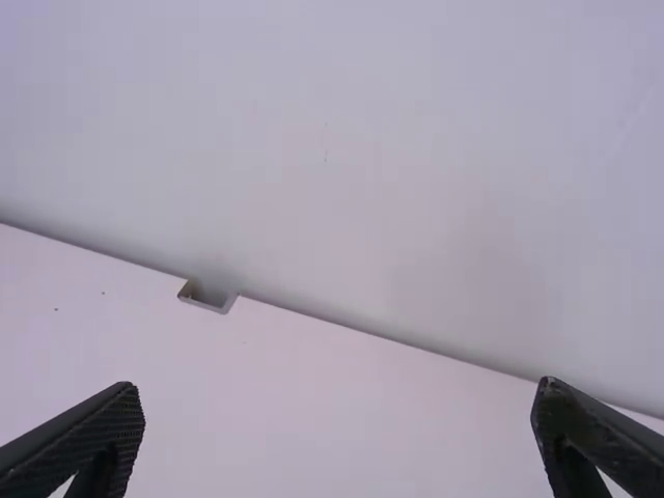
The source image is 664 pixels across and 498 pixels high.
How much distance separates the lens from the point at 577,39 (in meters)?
0.250

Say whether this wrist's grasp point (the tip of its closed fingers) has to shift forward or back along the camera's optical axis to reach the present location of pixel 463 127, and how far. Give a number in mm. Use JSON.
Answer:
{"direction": "forward", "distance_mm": 209}

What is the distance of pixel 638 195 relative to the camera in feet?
0.982

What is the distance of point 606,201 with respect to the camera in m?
0.310

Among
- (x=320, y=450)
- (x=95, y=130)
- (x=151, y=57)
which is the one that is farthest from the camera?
(x=95, y=130)

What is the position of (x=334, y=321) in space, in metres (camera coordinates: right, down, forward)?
(0.002, 0.082, 0.496)

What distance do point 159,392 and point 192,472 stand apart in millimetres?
85

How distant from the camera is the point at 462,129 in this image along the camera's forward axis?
0.305m

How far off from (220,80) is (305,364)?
0.935 ft

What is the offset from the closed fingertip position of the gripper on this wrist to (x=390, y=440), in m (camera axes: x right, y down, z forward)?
(0.053, 0.142, 0.288)

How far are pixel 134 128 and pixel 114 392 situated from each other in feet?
1.219

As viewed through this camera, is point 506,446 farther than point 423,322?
No

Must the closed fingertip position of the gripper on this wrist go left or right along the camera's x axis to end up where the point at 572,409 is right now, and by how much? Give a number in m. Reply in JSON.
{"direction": "right", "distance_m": 0.046}

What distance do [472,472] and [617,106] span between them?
0.322 m

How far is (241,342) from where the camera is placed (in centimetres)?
44.1

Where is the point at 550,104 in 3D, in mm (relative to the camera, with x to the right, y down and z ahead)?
(149, -103, 277)

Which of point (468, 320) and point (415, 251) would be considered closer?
point (415, 251)

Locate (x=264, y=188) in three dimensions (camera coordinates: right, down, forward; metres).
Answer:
(-0.067, -0.064, 0.395)

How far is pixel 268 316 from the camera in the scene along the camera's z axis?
470 mm

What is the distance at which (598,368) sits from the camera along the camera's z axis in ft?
1.401

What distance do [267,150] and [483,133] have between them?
0.602 ft

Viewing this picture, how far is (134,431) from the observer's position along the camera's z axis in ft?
0.302

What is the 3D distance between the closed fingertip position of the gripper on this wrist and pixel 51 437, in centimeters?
5.5

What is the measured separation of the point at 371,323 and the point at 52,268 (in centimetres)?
38.8

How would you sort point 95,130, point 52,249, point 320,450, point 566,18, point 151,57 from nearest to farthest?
point 566,18
point 151,57
point 320,450
point 95,130
point 52,249

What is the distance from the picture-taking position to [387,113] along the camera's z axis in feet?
1.028

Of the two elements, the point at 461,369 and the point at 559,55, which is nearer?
the point at 559,55
